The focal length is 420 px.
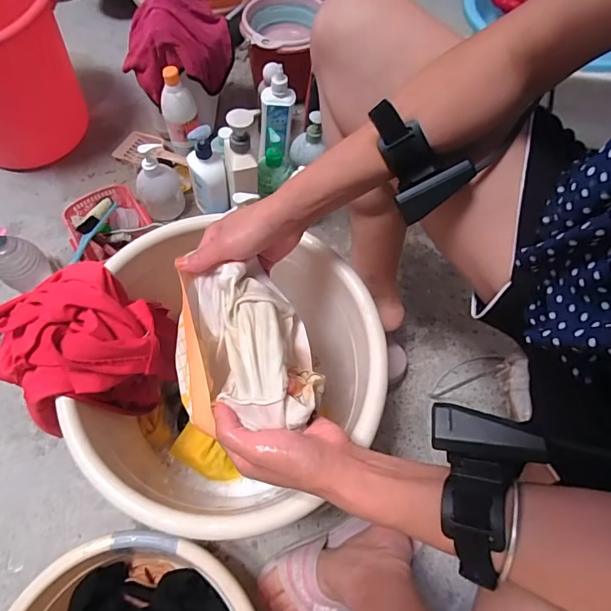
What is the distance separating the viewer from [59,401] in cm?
38.9

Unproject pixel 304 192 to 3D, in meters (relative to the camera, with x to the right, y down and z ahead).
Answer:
(-0.003, -0.101, 0.367)

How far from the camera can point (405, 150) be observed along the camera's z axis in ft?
1.158

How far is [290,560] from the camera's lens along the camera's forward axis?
1.891 feet

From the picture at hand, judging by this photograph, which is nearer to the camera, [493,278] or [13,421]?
[493,278]

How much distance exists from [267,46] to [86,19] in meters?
0.637

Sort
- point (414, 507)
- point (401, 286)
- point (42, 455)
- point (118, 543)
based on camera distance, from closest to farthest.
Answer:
1. point (414, 507)
2. point (118, 543)
3. point (42, 455)
4. point (401, 286)

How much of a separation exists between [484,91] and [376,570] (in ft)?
1.548

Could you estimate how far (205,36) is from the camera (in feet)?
2.419

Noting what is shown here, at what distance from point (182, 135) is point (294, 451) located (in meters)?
0.698

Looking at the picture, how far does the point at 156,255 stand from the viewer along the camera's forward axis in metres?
0.486

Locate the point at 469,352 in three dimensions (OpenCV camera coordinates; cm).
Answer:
(27.5, 7.8, 76.9)

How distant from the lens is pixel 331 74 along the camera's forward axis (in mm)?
395

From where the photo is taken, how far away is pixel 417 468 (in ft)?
1.061

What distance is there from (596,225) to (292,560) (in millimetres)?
517

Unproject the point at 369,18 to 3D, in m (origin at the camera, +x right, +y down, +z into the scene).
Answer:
(0.055, -0.255, 0.363)

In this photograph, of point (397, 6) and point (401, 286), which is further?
point (401, 286)

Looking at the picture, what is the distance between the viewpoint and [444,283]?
2.713ft

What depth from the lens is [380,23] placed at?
14.26 inches

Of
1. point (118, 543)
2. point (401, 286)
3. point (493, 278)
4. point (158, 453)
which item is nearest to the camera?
point (493, 278)

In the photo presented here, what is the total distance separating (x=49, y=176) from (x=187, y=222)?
1.925 feet

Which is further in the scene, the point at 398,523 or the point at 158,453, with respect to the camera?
the point at 158,453

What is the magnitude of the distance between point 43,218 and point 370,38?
0.756 meters
